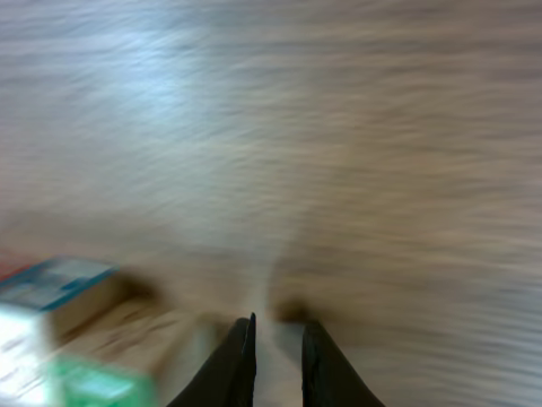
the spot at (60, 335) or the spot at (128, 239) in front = spot at (60, 335)
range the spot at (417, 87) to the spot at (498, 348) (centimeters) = 6.5
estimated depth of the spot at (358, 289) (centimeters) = 9.4
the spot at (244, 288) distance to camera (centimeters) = 10.6
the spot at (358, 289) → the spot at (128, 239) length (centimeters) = 7.1
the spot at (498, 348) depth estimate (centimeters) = 8.6
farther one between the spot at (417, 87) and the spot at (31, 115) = spot at (31, 115)
